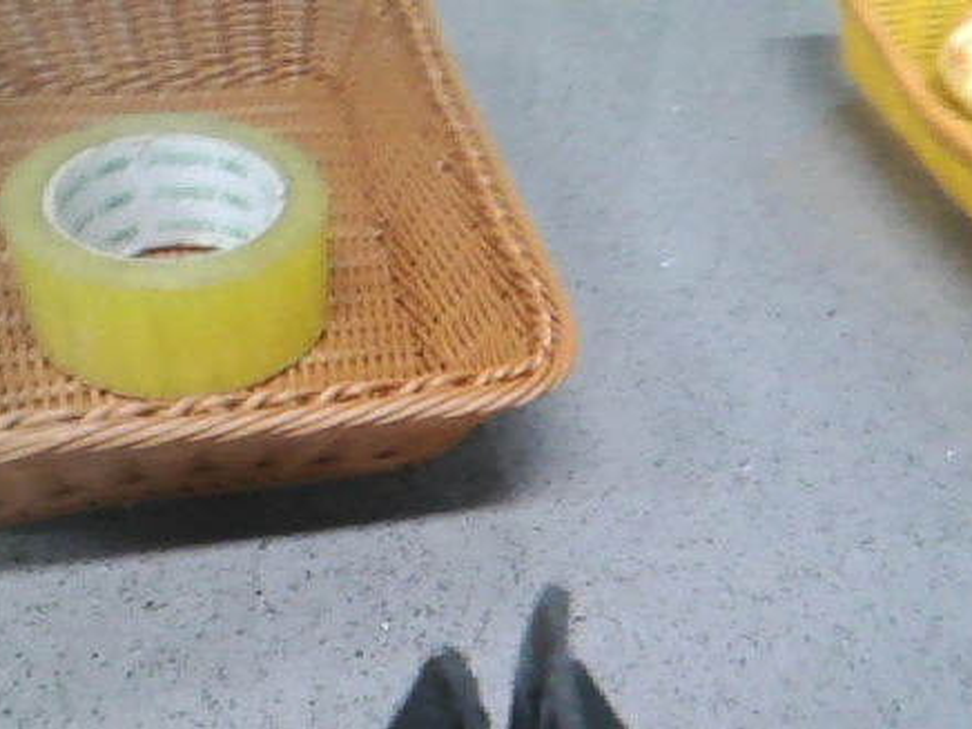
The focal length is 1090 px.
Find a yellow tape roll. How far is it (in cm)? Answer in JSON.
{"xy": [117, 190], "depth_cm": 41.9}
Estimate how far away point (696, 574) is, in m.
0.38
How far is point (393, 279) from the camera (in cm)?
45.8
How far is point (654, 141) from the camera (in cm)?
59.1
